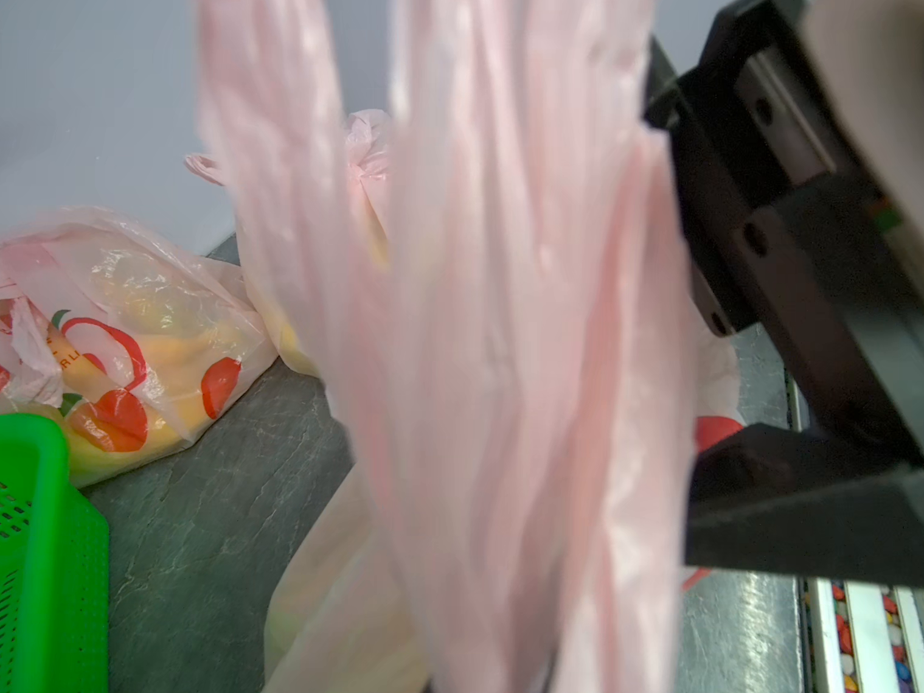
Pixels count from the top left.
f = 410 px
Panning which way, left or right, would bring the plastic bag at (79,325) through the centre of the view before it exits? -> left
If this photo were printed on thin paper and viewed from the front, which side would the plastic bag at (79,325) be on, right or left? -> left
